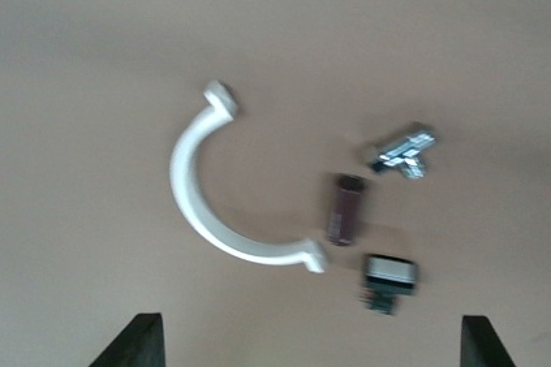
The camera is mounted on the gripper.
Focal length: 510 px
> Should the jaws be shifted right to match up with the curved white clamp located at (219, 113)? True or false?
False.
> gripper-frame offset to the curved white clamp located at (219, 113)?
9.6 cm to the left, 7.2 cm up and 27.0 cm forward.
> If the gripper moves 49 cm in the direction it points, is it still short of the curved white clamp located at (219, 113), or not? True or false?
False.
